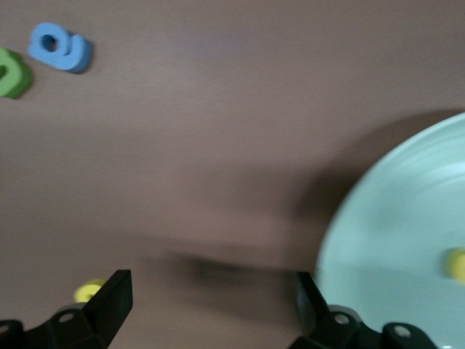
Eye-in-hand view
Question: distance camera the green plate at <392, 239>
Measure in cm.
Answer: 17 cm

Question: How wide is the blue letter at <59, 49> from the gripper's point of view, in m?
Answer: 0.02 m

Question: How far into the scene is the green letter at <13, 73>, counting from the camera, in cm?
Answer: 18 cm

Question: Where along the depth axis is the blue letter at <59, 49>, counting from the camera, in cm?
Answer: 17 cm

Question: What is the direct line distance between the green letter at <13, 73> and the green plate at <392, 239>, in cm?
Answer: 26 cm

